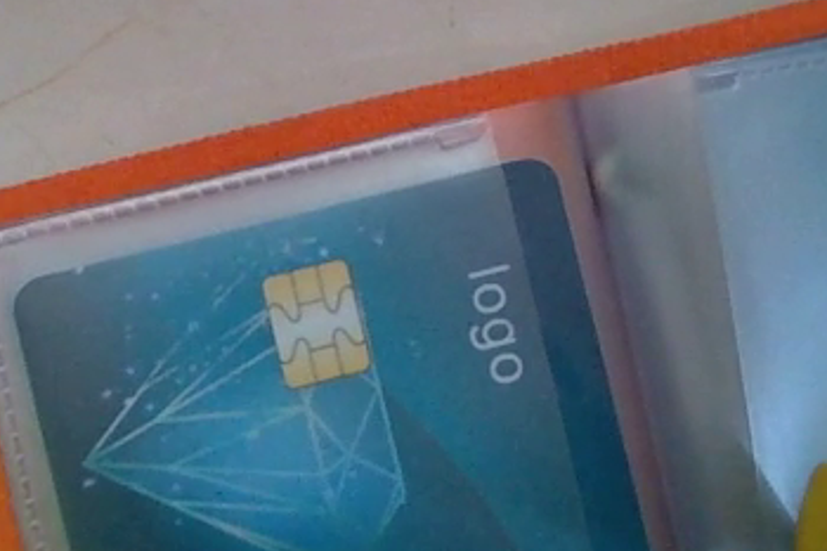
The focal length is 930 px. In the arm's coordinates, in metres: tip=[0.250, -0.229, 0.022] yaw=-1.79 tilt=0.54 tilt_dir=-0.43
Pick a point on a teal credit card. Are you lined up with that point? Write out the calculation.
Teal credit card: at (301, 502)
Spot straight below the gripper: (361, 514)
Error right in the picture ≈ -0.007 m
Error up in the picture ≈ 0.002 m
Picture right, in the arm's axes = (cos(yaw), sin(yaw)) = (cos(-1.79), sin(-1.79)) = (-0.217, -0.976)
Picture up, in the arm's axes = (-sin(yaw), cos(yaw)) = (0.976, -0.217)
Move = error right · picture right + error up · picture up = -0.007 · (-0.217, -0.976) + 0.002 · (0.976, -0.217) = (0.003, 0.006) m
Goal = tip + move = (0.250, -0.229) + (0.003, 0.006) = (0.253, -0.223) m
Distance to move = √(0.003² + 0.006²) = 0.007 m
Lined up (within 0.02 m)? 0.007 < 0.02, so yes
